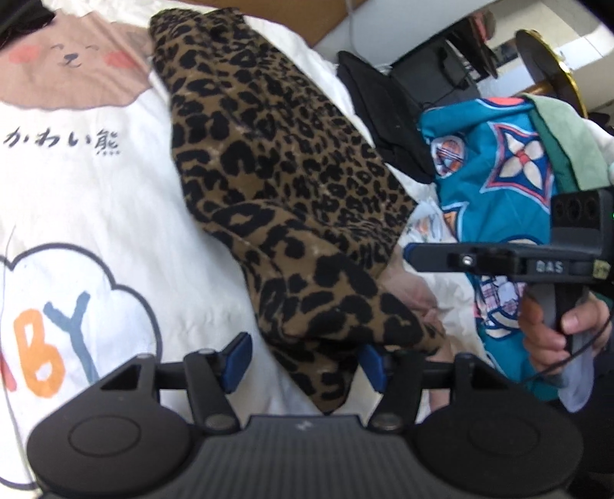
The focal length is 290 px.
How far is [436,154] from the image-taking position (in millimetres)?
597

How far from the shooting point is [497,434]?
0.047 meters

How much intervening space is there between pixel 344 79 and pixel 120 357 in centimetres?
55.4

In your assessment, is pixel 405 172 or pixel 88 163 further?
pixel 405 172

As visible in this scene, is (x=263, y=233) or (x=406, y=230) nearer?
(x=263, y=233)

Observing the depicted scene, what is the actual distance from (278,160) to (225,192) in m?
0.070

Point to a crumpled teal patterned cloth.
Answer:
(495, 169)

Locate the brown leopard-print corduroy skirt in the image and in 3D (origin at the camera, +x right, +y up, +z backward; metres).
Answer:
(284, 184), at (-0.017, 0.079, -0.248)

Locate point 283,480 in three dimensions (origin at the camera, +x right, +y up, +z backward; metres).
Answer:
(-0.004, -0.039, -0.042)

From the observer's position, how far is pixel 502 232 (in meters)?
0.486

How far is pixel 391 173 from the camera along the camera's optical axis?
37.6 centimetres

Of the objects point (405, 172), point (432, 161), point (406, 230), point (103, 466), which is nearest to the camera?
point (103, 466)

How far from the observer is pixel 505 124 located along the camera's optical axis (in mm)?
429

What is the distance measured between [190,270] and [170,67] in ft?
0.605

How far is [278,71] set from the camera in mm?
288

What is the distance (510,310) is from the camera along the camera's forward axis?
0.484 m

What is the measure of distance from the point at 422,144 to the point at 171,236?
0.579 m

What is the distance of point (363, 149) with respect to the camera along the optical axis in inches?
14.11

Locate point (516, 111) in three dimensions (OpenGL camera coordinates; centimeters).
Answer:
(46.1, 34.5, -40.7)
